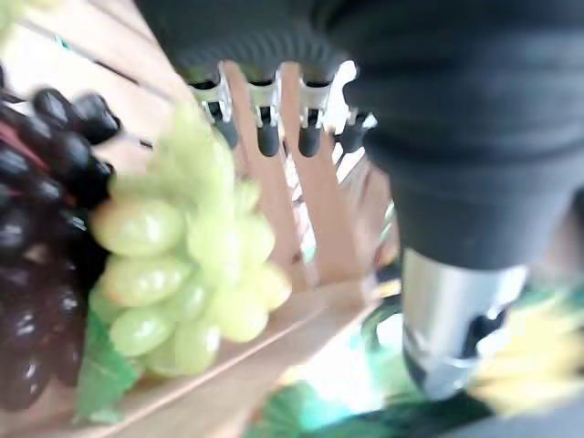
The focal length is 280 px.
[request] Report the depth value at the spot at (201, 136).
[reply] 5.1 in.
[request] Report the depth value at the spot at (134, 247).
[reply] 4.4 in.
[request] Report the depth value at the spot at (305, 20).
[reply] 3.0 in.
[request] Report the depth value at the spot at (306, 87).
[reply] 5.8 in.
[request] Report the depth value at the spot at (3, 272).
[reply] 4.1 in.
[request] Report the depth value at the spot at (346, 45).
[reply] 2.5 in.
